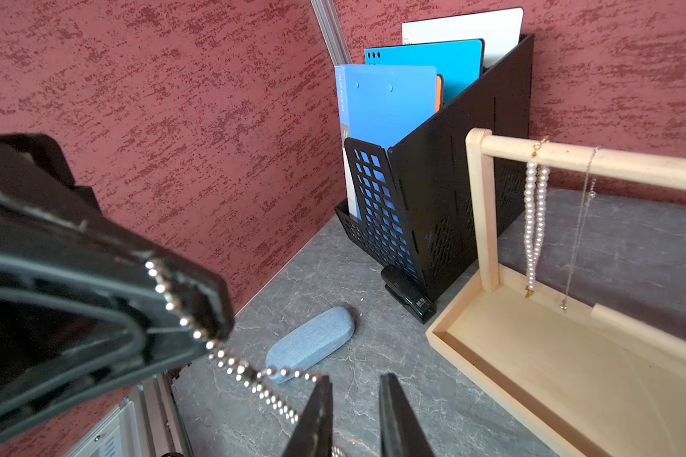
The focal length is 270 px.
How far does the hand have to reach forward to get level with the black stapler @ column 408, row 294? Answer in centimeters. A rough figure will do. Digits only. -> 28
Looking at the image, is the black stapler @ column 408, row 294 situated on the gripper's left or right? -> right
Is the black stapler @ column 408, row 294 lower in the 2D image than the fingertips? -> no
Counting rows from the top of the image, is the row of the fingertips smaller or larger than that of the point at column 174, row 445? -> smaller
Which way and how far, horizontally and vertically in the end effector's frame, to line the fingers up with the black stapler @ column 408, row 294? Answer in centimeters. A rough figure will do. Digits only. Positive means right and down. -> (8, 18)
